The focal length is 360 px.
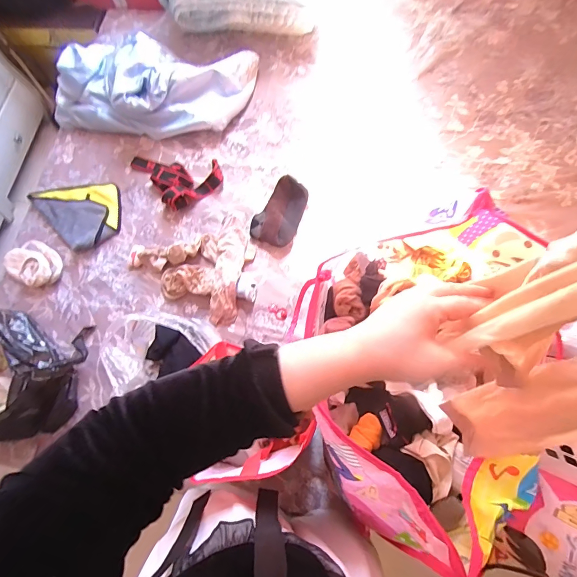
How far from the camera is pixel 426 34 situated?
115.5 centimetres

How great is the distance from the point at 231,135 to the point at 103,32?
65.1 cm

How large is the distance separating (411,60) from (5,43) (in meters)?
1.45

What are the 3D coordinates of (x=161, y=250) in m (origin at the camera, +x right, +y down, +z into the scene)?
(-0.334, -0.101, 0.942)

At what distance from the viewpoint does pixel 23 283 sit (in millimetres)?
954

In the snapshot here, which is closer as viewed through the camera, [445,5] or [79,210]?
[79,210]

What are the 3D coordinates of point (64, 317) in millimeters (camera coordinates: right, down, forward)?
(-576, 75, 919)

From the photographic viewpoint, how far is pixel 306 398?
28.6 centimetres

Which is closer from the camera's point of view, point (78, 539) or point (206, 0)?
point (78, 539)

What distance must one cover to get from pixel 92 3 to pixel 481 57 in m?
1.30

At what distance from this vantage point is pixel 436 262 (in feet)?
2.51

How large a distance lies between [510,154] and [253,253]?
30.79 inches

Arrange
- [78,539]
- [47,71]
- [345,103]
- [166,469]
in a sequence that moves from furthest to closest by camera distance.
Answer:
[47,71]
[345,103]
[166,469]
[78,539]

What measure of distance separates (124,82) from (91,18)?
0.72 meters

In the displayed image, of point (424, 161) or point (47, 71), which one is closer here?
point (424, 161)

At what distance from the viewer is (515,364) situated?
35.3 cm

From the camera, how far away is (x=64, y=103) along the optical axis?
107.8cm

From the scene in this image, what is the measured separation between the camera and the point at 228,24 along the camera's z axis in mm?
1103

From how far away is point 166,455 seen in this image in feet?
0.92

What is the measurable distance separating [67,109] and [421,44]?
1125 millimetres

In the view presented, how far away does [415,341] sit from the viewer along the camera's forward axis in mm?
280

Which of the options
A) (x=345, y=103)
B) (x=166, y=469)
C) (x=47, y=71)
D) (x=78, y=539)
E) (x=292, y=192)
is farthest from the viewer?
(x=47, y=71)

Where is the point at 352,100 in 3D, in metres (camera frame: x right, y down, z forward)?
(0.197, -0.578, 1.102)
